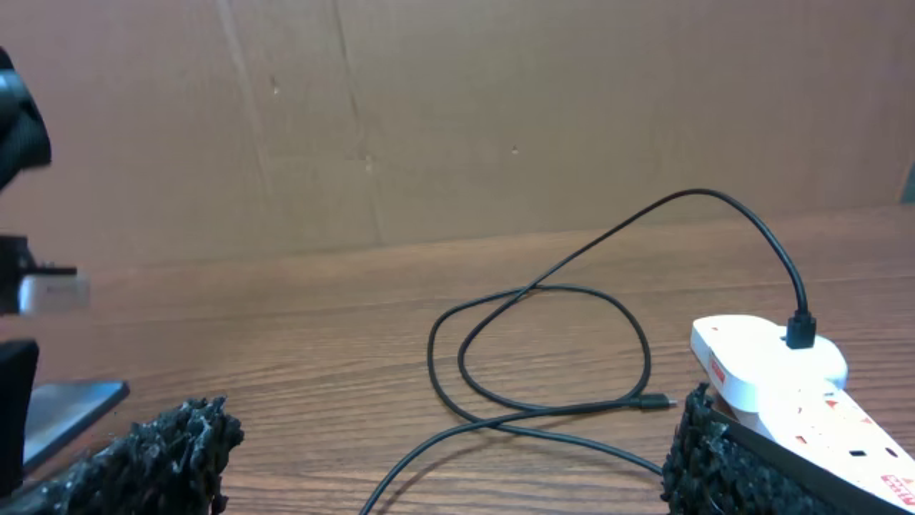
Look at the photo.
Question: what's the forward distance to the charger at (522, 292) from the fingertips along the gripper's pointing direction
No need to be exact.
Answer: ~35 centimetres

Question: Which way is the charger at (522, 292) from the fingertips, left or right, and how far? No need to be exact.
Answer: right by 7 centimetres

